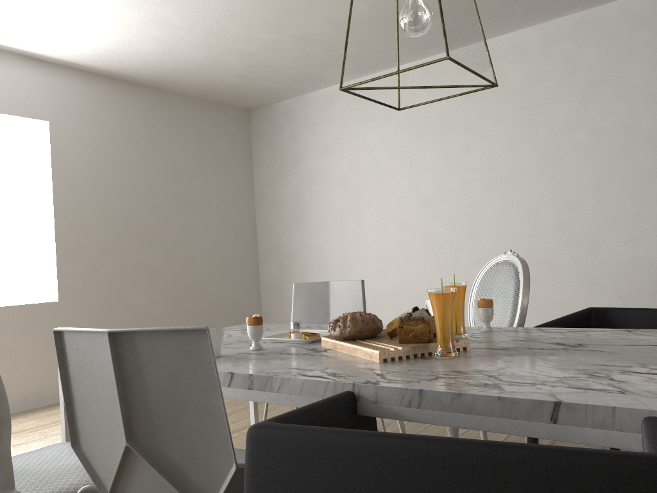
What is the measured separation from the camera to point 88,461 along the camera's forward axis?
3.56 feet

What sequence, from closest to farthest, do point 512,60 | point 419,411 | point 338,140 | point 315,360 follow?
point 419,411 → point 315,360 → point 512,60 → point 338,140

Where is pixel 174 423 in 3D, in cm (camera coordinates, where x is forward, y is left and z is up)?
(95, 26, -30)

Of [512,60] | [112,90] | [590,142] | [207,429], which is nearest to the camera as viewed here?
[207,429]

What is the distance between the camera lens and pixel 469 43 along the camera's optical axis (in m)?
1.41

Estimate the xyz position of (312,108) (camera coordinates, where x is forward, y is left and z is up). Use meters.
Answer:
(5.13, 0.14, 1.24)

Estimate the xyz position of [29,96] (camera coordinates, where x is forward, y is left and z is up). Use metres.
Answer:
(3.89, 2.05, 1.02)

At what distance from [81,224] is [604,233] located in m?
3.61

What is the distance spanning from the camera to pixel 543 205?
12.9 ft

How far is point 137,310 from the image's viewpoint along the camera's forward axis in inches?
175

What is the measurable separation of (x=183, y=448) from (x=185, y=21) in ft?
10.3

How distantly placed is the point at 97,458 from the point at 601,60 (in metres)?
3.78

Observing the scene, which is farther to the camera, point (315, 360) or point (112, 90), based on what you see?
point (112, 90)

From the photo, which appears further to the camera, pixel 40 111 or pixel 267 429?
pixel 40 111

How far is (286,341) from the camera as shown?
71.1 inches

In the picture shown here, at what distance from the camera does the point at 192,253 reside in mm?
4917

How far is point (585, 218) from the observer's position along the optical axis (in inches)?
148

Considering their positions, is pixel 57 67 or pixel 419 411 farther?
pixel 57 67

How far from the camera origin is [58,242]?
3976 millimetres

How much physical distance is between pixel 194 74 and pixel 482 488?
14.1ft

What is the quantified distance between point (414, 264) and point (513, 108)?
4.52ft

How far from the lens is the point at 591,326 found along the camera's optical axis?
7.06ft

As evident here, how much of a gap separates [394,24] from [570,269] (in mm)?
2016
